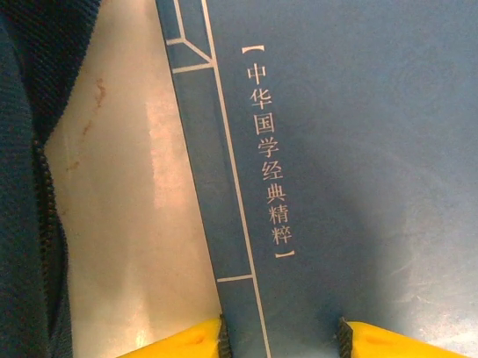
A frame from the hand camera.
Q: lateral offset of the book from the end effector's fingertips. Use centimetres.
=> Right 1.9 centimetres.
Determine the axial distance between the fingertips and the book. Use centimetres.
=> Roughly 0.8 centimetres.
